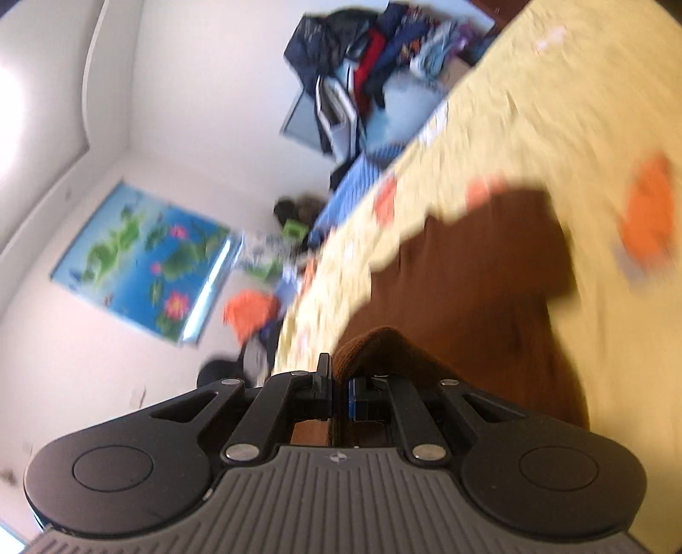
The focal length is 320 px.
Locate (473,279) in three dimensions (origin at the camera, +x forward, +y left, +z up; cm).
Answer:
(26.1, -11.9, 0.6)

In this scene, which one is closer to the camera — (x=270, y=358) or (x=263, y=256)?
(x=270, y=358)

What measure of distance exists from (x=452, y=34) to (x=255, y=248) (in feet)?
7.93

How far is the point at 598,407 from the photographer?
0.405 ft

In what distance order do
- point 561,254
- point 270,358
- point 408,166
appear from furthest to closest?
point 270,358 → point 408,166 → point 561,254

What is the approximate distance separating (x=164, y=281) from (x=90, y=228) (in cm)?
102.0

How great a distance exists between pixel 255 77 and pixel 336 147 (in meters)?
1.14

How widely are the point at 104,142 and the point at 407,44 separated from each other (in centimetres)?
301.4

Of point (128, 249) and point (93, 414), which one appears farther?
point (128, 249)

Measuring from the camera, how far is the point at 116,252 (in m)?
2.42

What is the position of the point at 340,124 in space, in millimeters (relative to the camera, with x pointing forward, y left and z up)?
(1750, -18, 980)

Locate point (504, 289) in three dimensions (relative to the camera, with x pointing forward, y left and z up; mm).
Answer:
(221, -128, -2)

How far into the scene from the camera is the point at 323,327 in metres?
0.67

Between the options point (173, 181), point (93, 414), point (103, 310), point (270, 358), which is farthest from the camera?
point (173, 181)

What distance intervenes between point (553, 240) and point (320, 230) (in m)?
1.12

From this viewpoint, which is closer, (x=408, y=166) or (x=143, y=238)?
(x=408, y=166)

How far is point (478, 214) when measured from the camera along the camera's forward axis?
29.6 cm

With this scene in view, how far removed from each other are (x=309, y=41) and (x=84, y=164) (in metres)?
2.46

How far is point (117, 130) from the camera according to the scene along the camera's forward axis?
2532mm

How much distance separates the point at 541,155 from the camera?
0.771ft

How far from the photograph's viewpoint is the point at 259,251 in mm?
2890

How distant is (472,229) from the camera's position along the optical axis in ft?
0.97

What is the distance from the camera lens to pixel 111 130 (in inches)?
94.70
